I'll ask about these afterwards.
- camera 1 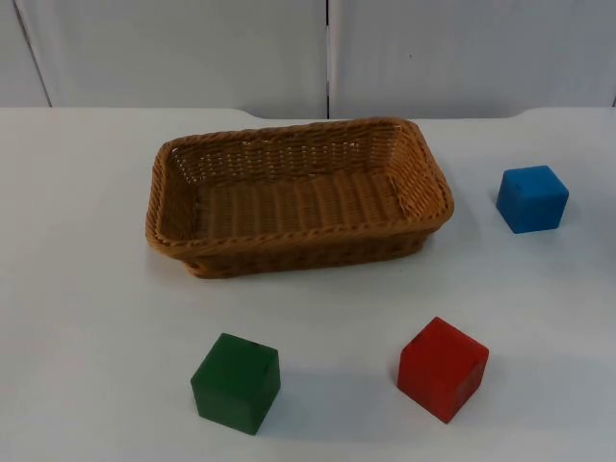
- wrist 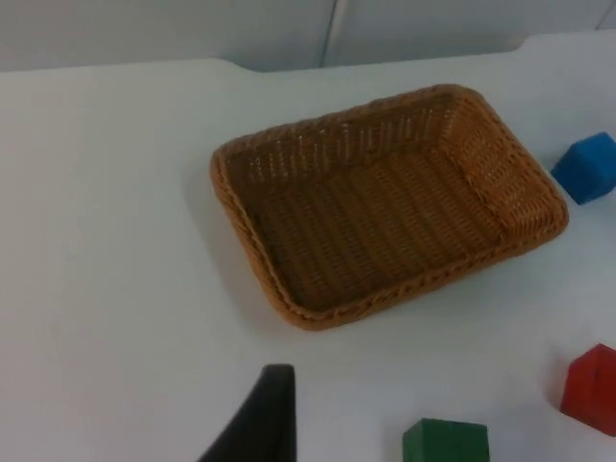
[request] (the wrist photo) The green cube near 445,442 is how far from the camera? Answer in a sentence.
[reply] Relative to the camera, the green cube near 445,442 sits at a depth of 424 mm.
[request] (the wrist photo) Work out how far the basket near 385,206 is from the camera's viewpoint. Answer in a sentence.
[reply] The basket near 385,206 lies at roughly 577 mm from the camera.
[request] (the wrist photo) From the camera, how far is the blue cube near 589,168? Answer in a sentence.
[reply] The blue cube near 589,168 sits 608 mm from the camera.
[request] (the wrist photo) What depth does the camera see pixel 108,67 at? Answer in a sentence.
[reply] The camera is separated from pixel 108,67 by 630 mm.
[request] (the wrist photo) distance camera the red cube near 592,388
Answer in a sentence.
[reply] Measured from the camera, the red cube near 592,388 is 469 mm away.
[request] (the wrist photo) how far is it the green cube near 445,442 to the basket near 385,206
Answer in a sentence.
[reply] The 3D distance between the green cube near 445,442 and the basket near 385,206 comes to 235 mm.
